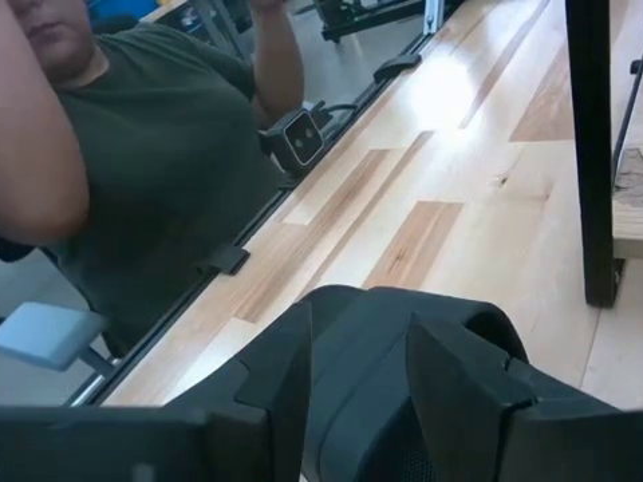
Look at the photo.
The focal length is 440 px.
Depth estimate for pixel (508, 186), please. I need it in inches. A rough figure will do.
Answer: 12 inches
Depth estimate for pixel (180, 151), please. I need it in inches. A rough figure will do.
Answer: 20 inches
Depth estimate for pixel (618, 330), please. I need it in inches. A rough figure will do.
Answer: 8 inches
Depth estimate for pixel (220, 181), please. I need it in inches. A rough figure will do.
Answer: 21 inches
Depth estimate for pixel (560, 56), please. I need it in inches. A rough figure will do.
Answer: 16 inches
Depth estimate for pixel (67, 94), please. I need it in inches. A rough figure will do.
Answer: 19 inches
